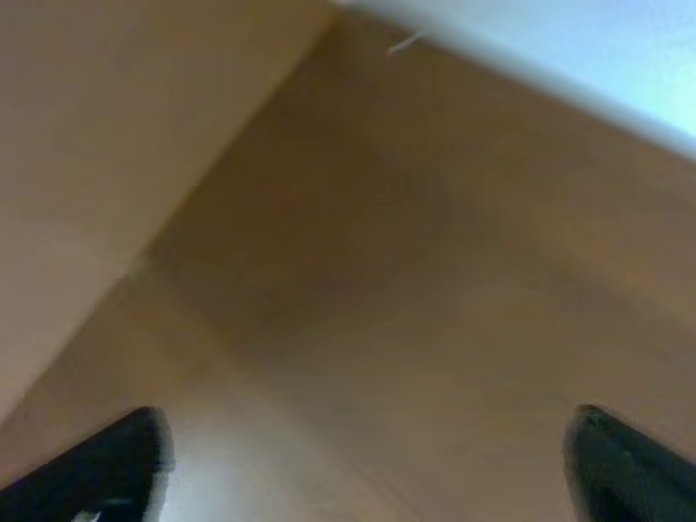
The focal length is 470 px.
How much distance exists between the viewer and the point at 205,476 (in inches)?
18.09

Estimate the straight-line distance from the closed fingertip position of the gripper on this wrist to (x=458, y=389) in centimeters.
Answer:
33.4

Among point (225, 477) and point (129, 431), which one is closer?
point (129, 431)

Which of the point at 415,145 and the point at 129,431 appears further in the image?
the point at 415,145

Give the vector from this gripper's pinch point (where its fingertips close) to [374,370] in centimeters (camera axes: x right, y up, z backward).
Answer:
(2.1, -6.7, -33.9)

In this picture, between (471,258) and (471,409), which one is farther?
(471,258)

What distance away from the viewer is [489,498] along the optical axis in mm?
377

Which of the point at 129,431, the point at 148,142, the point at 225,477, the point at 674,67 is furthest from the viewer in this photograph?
the point at 148,142

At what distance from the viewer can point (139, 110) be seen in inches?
18.04

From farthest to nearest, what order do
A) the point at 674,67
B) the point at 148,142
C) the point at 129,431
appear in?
the point at 148,142, the point at 674,67, the point at 129,431

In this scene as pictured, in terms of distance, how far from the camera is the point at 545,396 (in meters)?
0.383

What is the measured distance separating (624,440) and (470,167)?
410mm

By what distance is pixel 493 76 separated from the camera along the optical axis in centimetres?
47.8

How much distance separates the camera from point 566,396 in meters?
0.379

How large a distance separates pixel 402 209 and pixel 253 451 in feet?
0.901

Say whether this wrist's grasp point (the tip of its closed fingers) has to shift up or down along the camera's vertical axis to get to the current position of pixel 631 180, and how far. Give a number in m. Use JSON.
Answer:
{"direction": "up", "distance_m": 0.106}

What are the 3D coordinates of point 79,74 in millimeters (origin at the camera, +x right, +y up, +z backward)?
(-223, 155, -402)

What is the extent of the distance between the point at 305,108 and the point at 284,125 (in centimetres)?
3.1

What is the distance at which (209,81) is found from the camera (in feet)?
1.616

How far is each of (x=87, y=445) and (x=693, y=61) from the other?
1.483ft

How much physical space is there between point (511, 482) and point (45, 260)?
1.566 ft

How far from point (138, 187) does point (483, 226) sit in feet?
1.172

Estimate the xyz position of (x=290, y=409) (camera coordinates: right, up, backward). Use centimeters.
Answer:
(-5.4, -14.1, -45.0)

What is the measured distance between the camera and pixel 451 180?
46.1 centimetres

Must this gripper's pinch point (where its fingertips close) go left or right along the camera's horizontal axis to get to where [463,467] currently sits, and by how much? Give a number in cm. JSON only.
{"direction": "right", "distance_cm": 9.3}

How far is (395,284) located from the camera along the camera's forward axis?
450mm

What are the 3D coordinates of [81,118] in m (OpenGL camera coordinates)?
(-0.234, 0.126, -0.425)
